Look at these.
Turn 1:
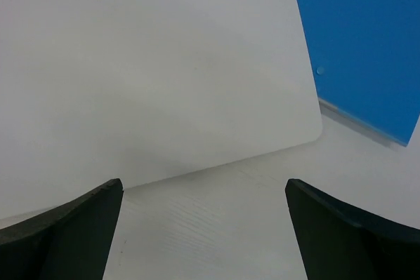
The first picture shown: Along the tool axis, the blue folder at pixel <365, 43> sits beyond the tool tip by 6.5 in.
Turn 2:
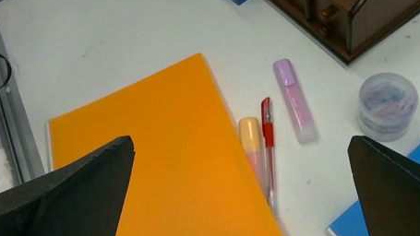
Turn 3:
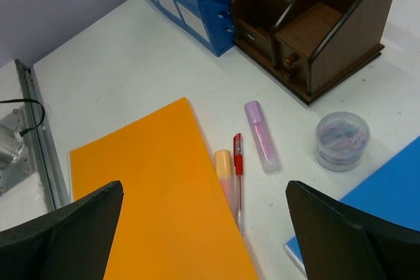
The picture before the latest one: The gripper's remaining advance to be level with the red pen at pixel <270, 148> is 5.7 in.
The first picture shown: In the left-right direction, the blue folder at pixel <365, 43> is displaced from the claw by 6.1 in right.
